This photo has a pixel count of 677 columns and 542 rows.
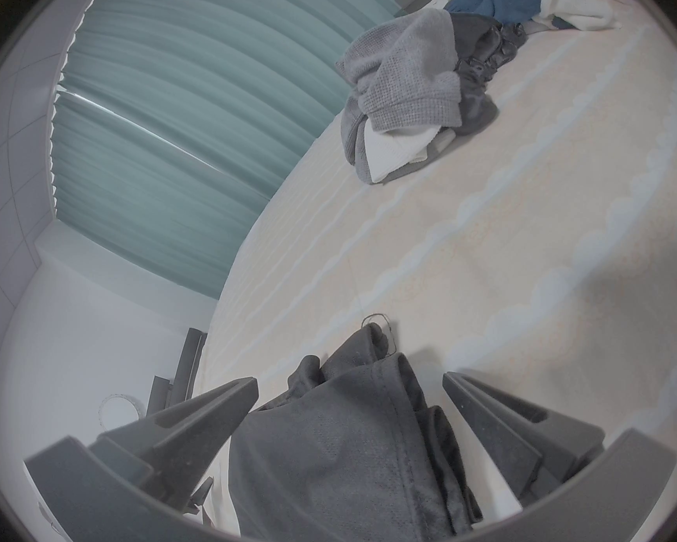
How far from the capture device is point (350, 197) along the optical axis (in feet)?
0.92

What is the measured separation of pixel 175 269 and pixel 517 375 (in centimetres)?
268.7

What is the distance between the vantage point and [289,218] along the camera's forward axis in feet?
1.73

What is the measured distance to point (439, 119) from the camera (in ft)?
0.42

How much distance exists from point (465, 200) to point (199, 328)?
2.67 metres

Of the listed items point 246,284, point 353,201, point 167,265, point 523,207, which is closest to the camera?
point 523,207

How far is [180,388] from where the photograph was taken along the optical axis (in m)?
1.58

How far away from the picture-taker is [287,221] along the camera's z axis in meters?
0.54

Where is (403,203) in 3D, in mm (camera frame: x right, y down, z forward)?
(61, -64, 181)

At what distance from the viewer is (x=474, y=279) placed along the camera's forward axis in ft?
0.34

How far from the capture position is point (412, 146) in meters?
0.16

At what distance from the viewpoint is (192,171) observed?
1.27 m

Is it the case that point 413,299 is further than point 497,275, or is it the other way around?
point 413,299

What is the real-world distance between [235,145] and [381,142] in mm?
1464

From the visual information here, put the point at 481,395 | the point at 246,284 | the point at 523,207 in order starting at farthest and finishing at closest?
the point at 246,284 > the point at 523,207 > the point at 481,395

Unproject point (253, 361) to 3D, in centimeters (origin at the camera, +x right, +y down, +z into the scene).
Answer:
(-14.3, 15.0, 30.8)

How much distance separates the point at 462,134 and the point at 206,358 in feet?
3.47

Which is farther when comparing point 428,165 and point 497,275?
point 428,165

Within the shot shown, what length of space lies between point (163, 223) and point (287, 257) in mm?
1977

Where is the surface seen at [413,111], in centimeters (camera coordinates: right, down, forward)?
(5.9, -12.9, 13.3)

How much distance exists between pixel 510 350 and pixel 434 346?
0.04 m

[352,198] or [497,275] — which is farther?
[352,198]

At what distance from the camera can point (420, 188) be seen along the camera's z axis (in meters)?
0.17
